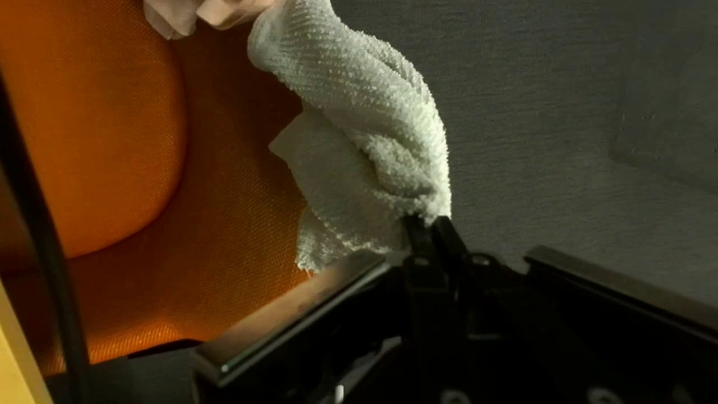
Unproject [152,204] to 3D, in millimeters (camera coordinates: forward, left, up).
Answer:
(732, 366, -4)

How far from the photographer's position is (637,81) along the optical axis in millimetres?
1408

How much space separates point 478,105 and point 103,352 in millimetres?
1170

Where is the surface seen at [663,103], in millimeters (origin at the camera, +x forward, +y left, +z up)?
(1366, -1009, 327)

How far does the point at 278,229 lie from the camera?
463 millimetres

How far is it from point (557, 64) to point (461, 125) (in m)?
0.360

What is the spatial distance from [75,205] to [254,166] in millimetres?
421

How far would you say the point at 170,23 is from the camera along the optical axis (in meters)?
0.378

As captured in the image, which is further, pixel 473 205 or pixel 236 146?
pixel 473 205

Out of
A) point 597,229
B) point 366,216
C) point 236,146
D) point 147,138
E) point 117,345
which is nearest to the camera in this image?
point 366,216

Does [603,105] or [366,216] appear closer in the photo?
[366,216]

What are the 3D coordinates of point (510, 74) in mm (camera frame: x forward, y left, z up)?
(1298, -478, 403)

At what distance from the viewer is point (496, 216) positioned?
1.508m

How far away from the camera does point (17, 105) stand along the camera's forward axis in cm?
62.3

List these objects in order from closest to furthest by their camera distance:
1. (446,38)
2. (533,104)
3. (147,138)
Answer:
(147,138) < (446,38) < (533,104)

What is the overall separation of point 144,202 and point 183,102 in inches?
7.63

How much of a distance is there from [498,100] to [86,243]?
117.9cm

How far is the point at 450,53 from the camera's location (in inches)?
48.30

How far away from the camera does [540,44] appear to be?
1.280 meters

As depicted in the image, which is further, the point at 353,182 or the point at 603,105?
the point at 603,105

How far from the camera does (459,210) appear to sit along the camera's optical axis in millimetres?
1471

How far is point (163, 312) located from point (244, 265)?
0.178 metres

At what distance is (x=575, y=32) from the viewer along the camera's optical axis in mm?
1292
